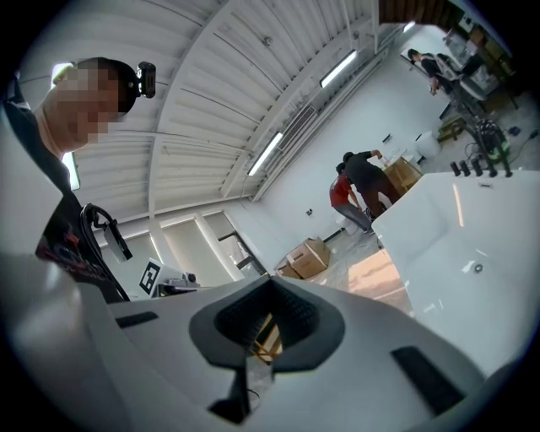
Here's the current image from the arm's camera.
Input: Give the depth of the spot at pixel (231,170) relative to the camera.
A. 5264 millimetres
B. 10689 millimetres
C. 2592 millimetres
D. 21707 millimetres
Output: C
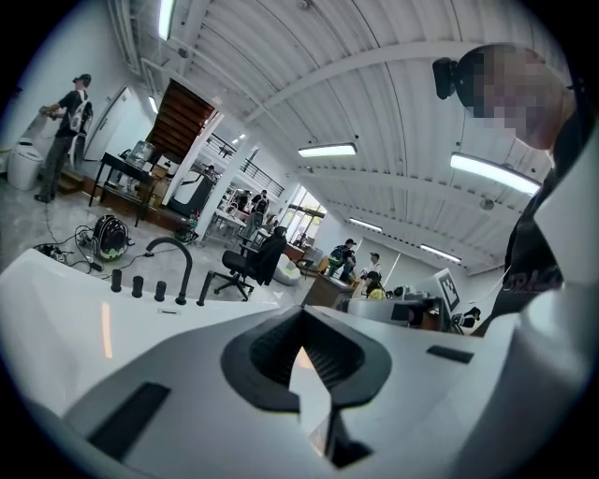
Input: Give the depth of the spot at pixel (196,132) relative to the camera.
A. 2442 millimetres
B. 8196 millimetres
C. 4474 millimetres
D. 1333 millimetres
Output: A
